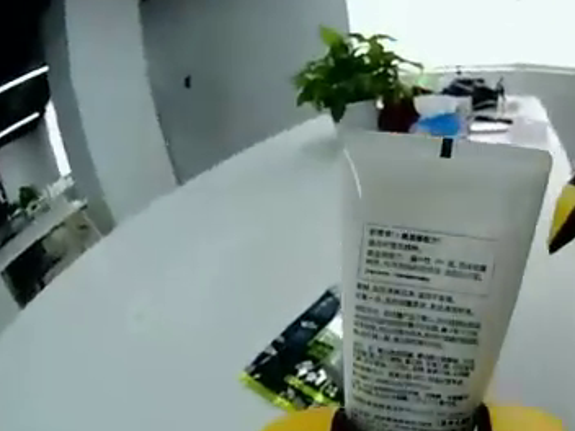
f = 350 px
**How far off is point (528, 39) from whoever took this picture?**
1.637 m

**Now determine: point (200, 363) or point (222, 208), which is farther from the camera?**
Point (222, 208)

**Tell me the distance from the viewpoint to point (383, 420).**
0.086 m

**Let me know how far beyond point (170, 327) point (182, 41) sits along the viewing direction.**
2.442 m

